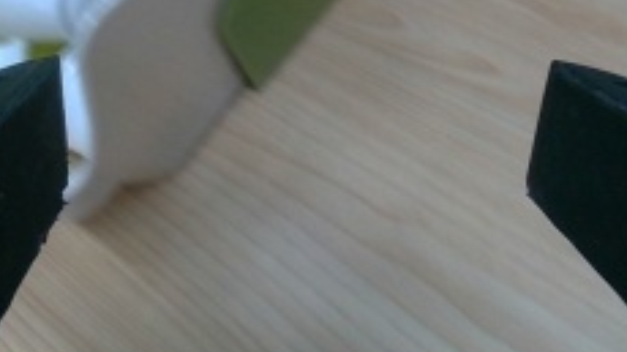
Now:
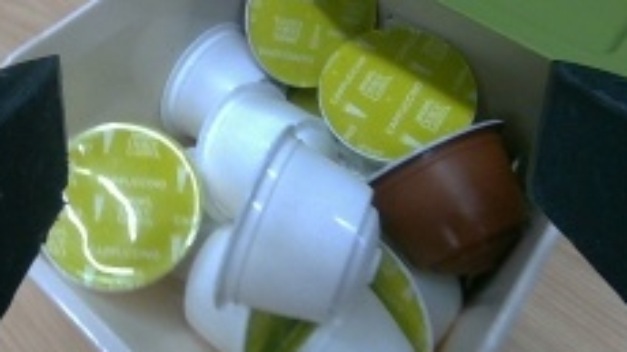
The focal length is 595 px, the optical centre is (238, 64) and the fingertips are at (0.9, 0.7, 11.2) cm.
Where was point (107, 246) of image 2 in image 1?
out of view
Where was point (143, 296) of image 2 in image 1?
out of view
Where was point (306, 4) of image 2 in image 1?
out of view
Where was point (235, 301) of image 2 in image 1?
[3, 35]
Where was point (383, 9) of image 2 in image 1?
out of view
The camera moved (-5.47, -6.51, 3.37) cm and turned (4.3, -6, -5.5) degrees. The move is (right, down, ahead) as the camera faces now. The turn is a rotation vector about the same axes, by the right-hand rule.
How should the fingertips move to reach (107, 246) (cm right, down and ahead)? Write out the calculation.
In image 1: out of view, so can't triangulate
Estimated depth: about 18.5 cm
Right of the camera = (x - centre x) * depth / focal length = (107 - 238) * 18.5 / 595 = -4.1 cm
Down from the camera = (y - centre y) * depth / focal length = (246 - 64) * 18.5 / 595 = 5.7 cm
From the fingertips = (right, down, depth) - fingertips = (-4.1, 5.7, 18.5) - (0.9, 0.7, 11.2) = (-5.0, 5.0, 7.3) cm
Between the fingers? no
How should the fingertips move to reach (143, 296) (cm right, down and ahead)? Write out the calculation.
In image 1: out of view, so can't triangulate
Estimated depth: about 20.3 cm
Right of the camera = (x - centre x) * depth / focal length = (143 - 238) * 20.3 / 595 = -3.2 cm
Down from the camera = (y - centre y) * depth / focal length = (296 - 64) * 20.3 / 595 = 7.9 cm
From the fingertips = (right, down, depth) - fingertips = (-3.2, 7.9, 20.3) - (0.9, 0.7, 11.2) = (-4.1, 7.2, 9.1) cm
Between the fingers? no
